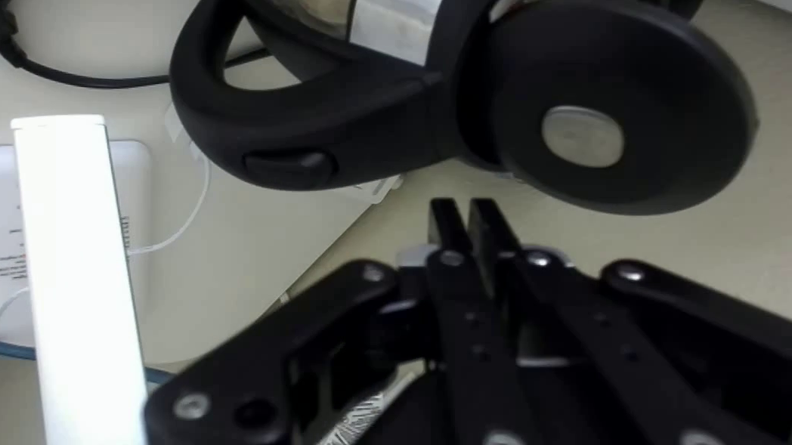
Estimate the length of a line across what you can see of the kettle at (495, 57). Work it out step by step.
True size ≈ 20.7 cm
Endpoints: (172, 57), (729, 57)
Apparent size = 729 − 172 = 557 px
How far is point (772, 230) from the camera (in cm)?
36.7
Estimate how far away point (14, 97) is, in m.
0.332
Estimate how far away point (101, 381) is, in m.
0.204
